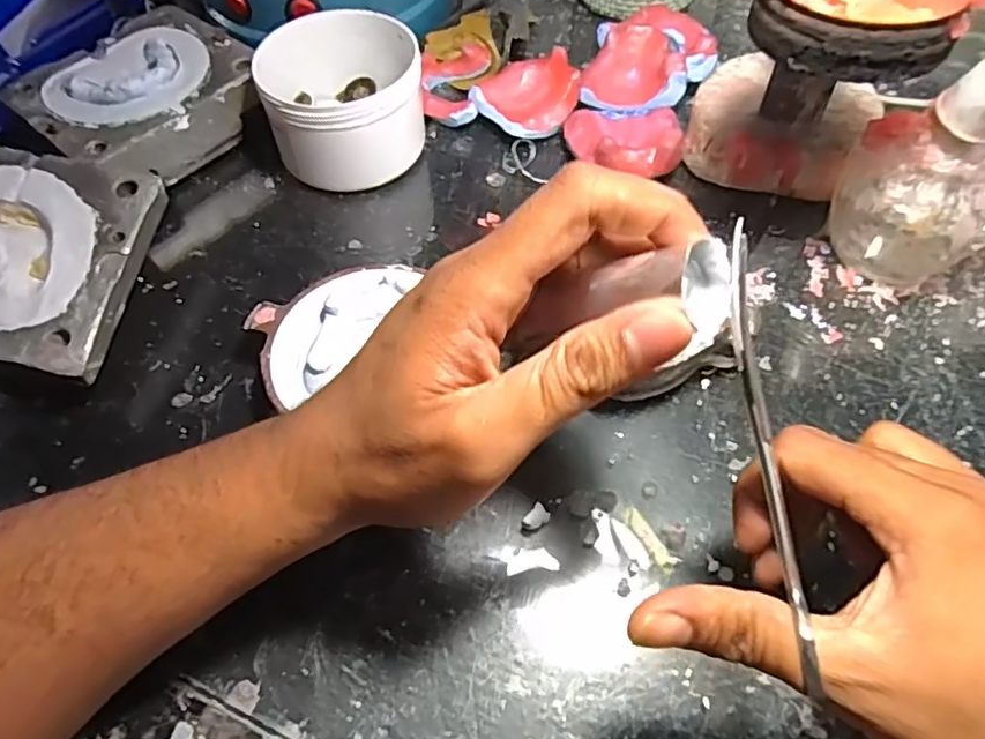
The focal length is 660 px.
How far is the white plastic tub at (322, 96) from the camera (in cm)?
39.6
